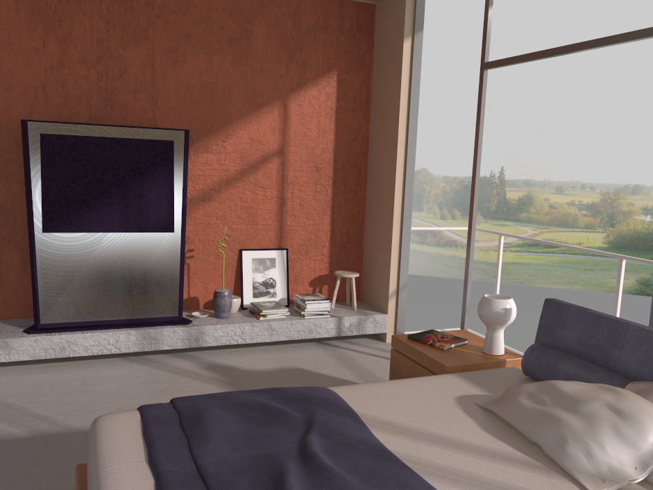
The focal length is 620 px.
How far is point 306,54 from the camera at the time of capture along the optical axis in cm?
566

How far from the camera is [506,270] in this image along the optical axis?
71.4 ft

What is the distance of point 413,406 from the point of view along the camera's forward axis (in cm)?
277

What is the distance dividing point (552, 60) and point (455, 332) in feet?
62.5

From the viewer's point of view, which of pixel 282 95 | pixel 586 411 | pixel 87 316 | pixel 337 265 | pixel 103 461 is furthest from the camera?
pixel 337 265

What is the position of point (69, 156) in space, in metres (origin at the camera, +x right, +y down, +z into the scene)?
(-1.93, -0.66, 4.65)

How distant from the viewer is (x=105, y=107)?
16.6ft

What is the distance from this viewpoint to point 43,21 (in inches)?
190

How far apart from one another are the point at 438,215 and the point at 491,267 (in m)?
2.64

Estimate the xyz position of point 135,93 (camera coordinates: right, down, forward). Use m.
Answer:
(-1.58, -1.26, 5.14)

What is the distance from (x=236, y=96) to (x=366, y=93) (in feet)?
4.17

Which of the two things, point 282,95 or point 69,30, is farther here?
point 282,95

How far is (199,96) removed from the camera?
5.35m

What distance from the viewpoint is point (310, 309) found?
17.9 feet

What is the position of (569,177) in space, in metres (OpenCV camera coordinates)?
(8.24, -2.30, 20.81)

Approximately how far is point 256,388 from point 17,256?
88.6 inches

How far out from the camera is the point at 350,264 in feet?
20.1

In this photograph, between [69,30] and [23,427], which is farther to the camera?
[69,30]

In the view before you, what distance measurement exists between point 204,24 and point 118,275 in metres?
2.24

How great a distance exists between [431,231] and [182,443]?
2060cm

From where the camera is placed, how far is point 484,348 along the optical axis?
3621mm

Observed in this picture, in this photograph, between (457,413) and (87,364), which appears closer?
(457,413)

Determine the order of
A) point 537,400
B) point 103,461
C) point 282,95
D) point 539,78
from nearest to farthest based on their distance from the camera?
point 103,461 → point 537,400 → point 282,95 → point 539,78
